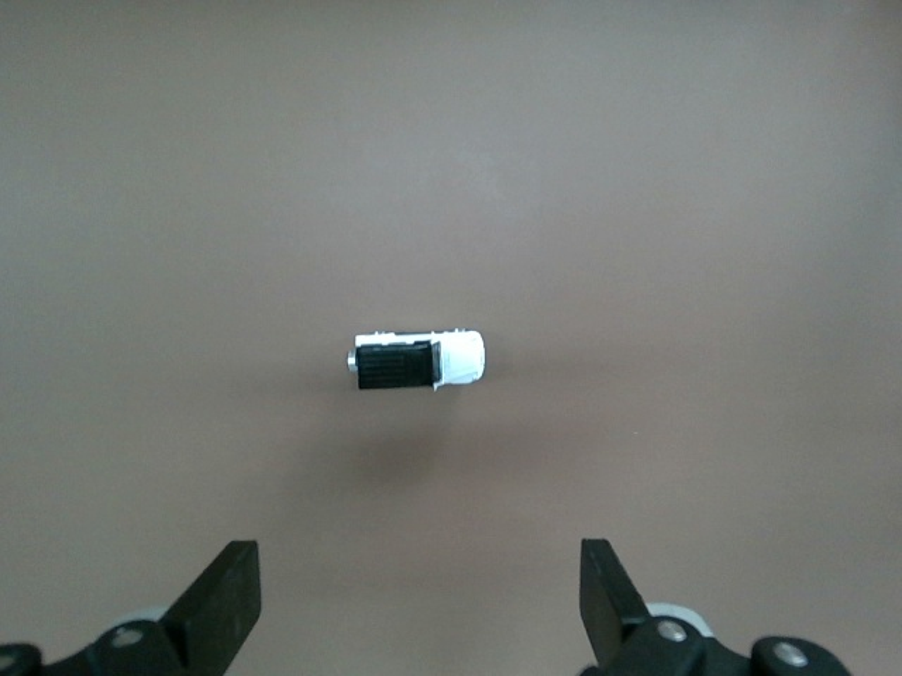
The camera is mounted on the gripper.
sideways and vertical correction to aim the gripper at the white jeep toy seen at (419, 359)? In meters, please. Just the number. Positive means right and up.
[-0.024, 0.018]
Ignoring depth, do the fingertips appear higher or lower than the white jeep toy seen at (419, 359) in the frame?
lower
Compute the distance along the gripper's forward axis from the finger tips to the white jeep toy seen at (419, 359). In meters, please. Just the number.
0.343
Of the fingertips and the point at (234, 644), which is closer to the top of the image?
the fingertips
